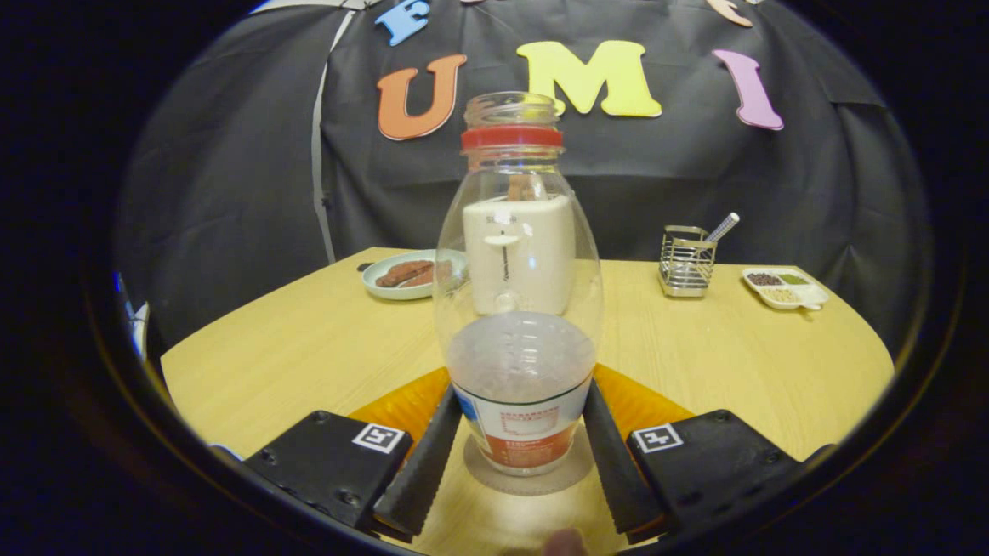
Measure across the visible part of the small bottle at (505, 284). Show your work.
True size ≈ 5.9 cm
Opposite edges: (433, 290), (600, 277)
Size in the image = √((600 − 433)² + (290 − 277)²) = 168 px
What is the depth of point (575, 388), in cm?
9.6
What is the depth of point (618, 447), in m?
0.067
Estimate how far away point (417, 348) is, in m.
0.282
